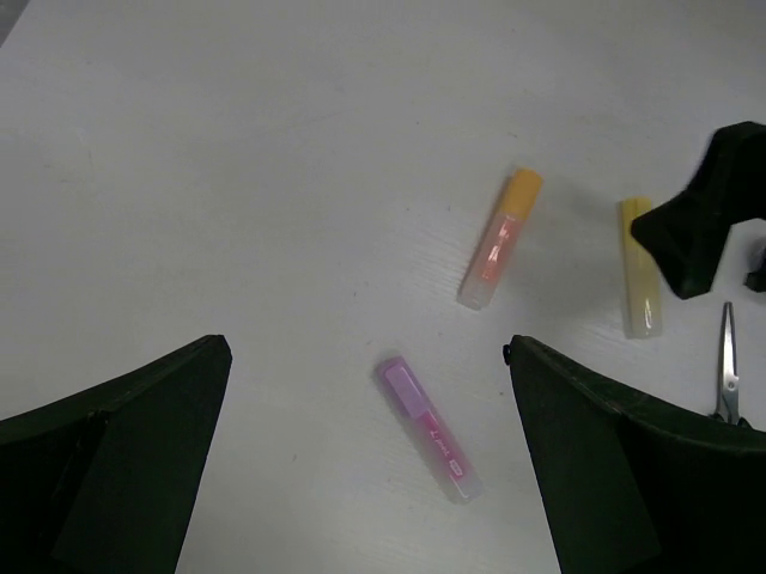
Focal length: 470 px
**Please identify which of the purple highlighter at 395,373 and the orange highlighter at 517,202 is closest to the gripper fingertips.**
the purple highlighter

